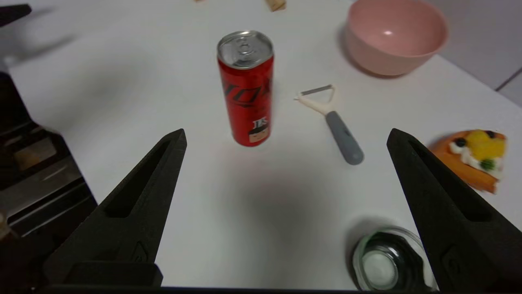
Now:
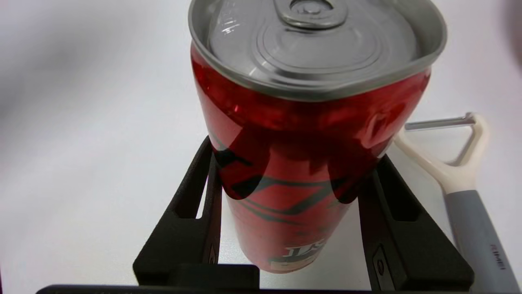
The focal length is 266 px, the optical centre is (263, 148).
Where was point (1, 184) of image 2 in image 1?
[82, 159]
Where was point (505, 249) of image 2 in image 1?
[354, 135]
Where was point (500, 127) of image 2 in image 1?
[345, 86]
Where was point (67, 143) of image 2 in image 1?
[118, 131]
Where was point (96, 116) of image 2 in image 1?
[132, 115]
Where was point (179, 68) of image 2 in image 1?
[176, 84]
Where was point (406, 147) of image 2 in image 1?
[305, 101]
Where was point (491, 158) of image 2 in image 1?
[343, 100]
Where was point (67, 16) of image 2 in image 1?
[96, 66]
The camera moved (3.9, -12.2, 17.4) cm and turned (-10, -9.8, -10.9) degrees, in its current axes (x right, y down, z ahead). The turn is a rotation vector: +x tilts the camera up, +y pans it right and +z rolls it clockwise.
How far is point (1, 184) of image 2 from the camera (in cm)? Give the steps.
Same point in image 1: (82, 159)
Lens distortion: small
Without the rotation = (82, 159) rotated by (10, 9.8, 10.9) degrees = (145, 86)
Parallax in x = 145 − 1 = 144 px
Pixels from centre = 145 − 263 = -118 px
Depth = (focal length × move right − pixels from centre × move ahead) ÷ parallax = (266 × 3.9 − (-118) × 17.4) ÷ 144 = (1037.4 − (-2053.2)) ÷ 144 = 3090.6 ÷ 144 = 21.5 cm
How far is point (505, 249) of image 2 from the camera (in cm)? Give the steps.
Same point in image 1: (354, 135)
Lens distortion: small
Without the rotation = (354, 135) rotated by (10, 9.8, 10.9) degrees = (416, 109)
Parallax in y = 109 − 249 = -140 px
Pixels from centre = 109 − 148 = -39 px
Depth = (focal length × move down − pixels from centre × move ahead) ÷ parallax = (266 × (-12.2) − (-39) × 17.4) ÷ (-140) = (-3245.2 − (-678.6)) ÷ (-140) = -2566.6 ÷ (-140) = 18.3 cm
